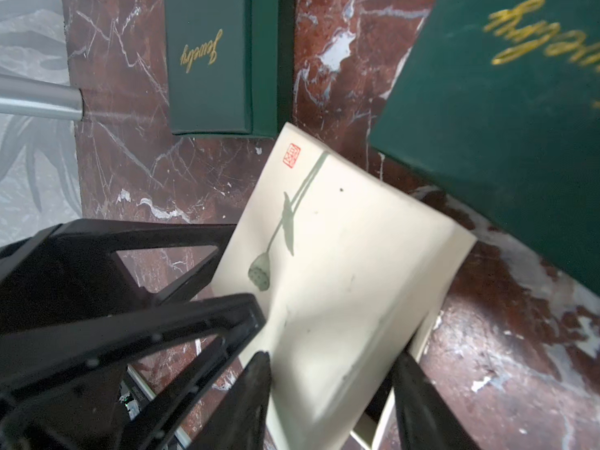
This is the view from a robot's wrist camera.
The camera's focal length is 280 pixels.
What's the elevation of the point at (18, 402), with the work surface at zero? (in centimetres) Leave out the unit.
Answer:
12.1
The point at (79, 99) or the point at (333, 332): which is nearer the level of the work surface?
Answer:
point at (79, 99)
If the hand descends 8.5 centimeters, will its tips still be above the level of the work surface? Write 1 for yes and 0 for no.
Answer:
0
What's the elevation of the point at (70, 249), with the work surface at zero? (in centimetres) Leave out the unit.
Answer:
9.7
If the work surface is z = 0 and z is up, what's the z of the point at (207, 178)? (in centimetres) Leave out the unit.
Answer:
0.0
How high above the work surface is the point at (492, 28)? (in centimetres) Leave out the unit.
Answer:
3.7
